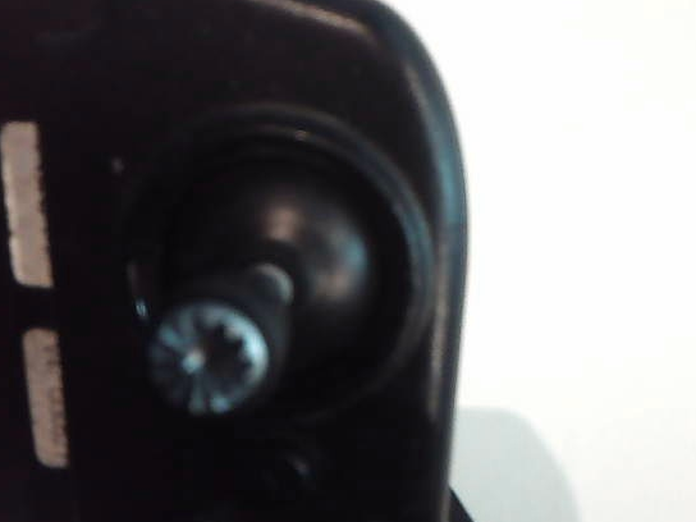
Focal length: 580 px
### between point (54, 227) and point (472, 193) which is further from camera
Point (472, 193)

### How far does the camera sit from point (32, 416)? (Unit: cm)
7.6cm

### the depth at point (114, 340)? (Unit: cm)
6.3cm

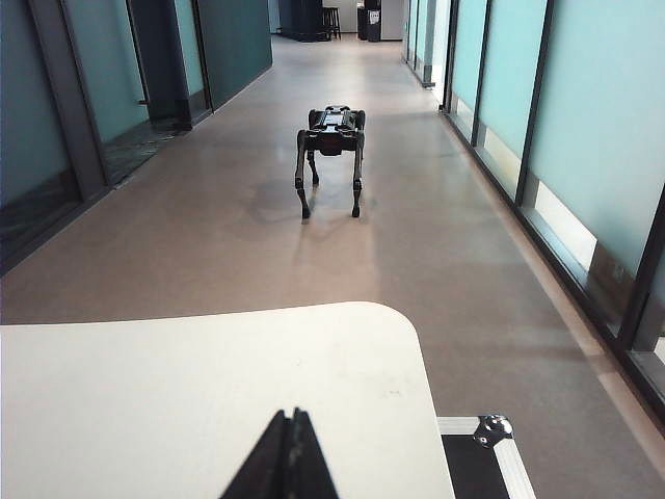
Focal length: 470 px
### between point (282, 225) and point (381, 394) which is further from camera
Point (282, 225)

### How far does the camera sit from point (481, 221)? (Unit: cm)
230.7cm

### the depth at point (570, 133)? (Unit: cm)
184.2cm

